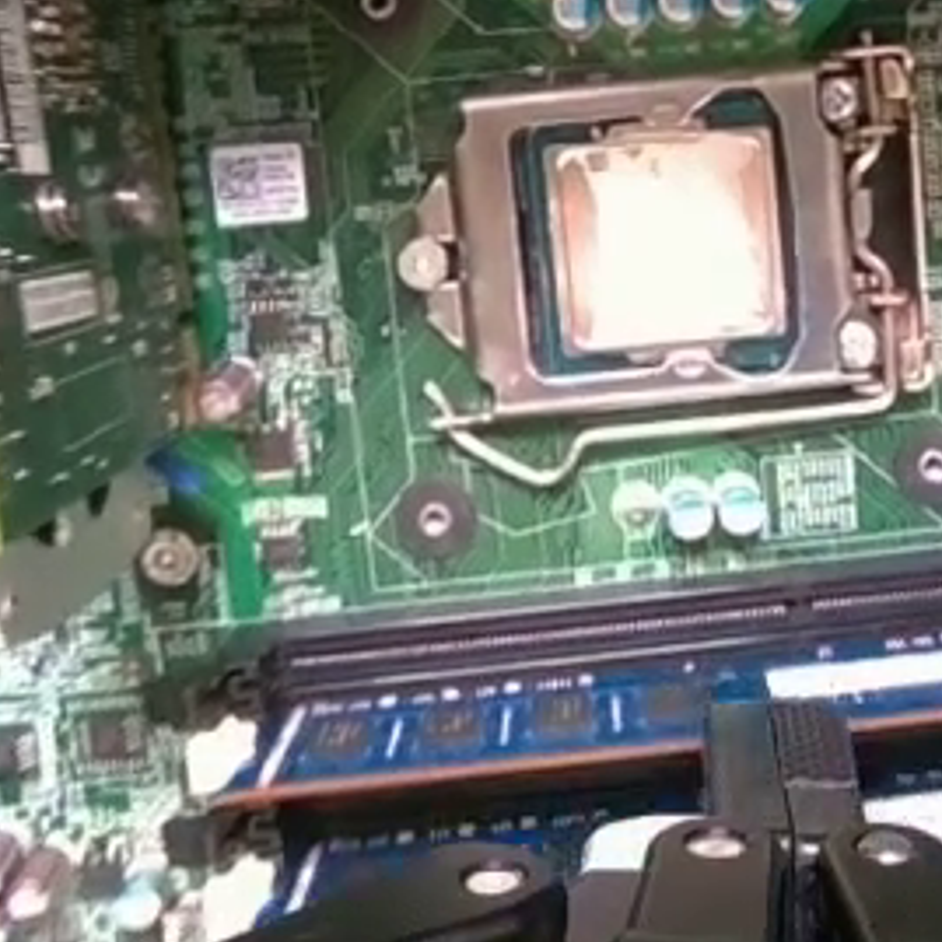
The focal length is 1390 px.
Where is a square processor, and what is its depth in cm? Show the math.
Pixel: (667, 215)
Edges: (555, 246), (778, 228)
Span in the image = √((778 − 555)² + (246 − 228)²) = 224 px
Physical span ≈ 3.2 cm
Distance from the camera = focal length × physical span / span in the image = 1390 × 3.2 / 224 = 19.9 cm
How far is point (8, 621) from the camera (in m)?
0.139
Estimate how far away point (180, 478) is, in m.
0.203
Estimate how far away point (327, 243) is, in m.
0.200
